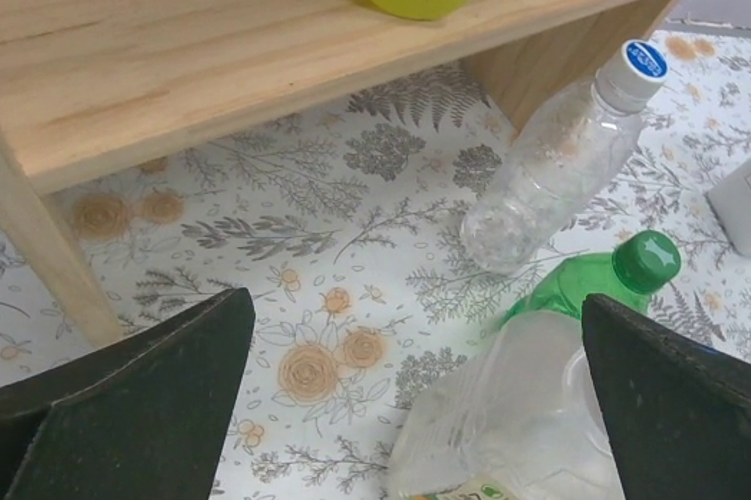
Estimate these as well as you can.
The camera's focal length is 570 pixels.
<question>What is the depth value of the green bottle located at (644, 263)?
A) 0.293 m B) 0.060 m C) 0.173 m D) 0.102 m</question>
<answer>A</answer>
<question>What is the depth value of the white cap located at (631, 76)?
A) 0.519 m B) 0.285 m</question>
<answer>B</answer>
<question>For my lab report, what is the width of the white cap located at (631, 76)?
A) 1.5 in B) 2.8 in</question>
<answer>A</answer>
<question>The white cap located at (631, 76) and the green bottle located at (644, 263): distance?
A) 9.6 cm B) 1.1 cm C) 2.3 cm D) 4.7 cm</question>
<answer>A</answer>
